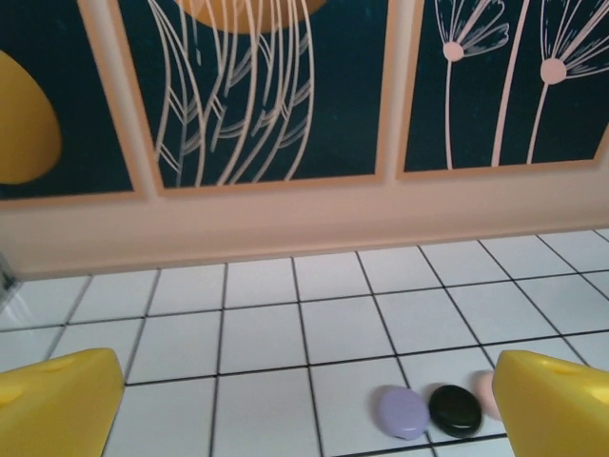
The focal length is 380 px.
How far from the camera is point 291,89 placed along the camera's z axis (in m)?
0.483

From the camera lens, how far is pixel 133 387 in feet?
1.305

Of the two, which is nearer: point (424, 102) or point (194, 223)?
point (424, 102)

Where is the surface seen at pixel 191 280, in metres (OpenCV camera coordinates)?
(-0.160, 0.072, 0.541)

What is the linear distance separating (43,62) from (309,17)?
318 mm

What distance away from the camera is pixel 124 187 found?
53.1cm

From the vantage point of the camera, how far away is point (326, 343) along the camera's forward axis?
441 millimetres

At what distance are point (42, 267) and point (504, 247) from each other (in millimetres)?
727

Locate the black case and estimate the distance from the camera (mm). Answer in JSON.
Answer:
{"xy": [457, 410], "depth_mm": 347}

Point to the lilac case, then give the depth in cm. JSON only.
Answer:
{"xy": [402, 412], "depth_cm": 34.6}

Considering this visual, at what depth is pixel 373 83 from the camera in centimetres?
48.8

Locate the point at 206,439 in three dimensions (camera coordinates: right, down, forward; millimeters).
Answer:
(-91, 196, 350)

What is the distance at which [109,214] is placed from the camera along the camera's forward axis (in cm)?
55.2

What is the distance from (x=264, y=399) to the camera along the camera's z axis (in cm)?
38.3

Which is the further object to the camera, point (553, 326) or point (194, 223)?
point (194, 223)

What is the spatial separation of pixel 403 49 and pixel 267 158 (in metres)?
0.224

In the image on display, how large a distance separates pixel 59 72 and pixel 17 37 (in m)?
0.049

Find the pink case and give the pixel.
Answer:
(487, 394)

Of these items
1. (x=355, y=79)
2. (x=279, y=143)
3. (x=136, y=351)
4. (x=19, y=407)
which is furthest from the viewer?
(x=279, y=143)

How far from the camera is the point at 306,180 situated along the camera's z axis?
553 mm
